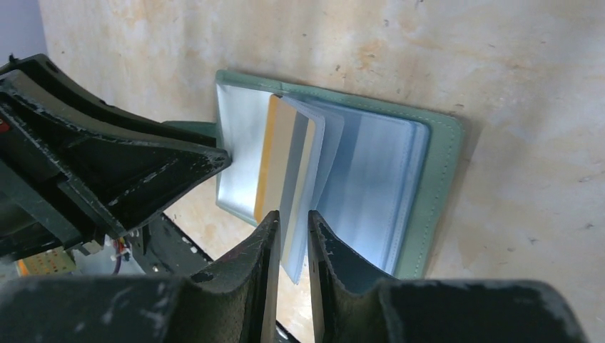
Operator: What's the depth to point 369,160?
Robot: Around 155 millimeters.
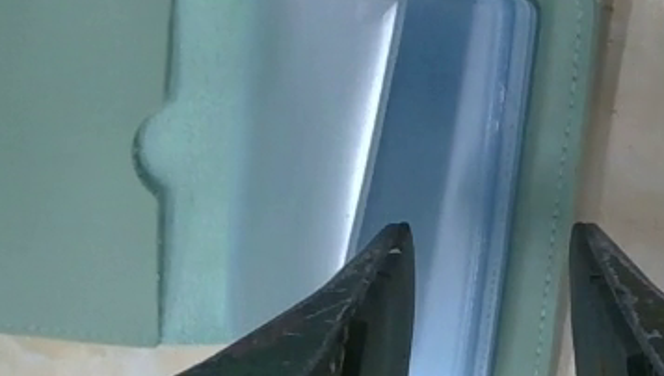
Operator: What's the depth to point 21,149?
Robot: Around 207 millimeters.
